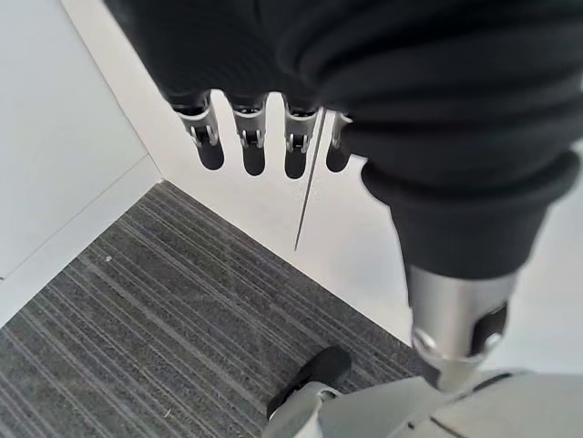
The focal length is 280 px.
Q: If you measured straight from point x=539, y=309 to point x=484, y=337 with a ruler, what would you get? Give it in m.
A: Approx. 0.257 m
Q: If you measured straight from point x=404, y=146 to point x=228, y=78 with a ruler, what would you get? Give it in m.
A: Approx. 0.049 m
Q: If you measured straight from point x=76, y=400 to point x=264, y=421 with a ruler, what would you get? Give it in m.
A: Approx. 0.371 m
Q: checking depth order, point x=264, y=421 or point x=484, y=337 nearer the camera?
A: Point x=484, y=337
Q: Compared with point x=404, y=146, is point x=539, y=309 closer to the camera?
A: No
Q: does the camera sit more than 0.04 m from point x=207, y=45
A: Yes
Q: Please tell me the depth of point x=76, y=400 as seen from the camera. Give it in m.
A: Approx. 0.552 m
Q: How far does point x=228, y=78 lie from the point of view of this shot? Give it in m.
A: Approx. 0.073 m
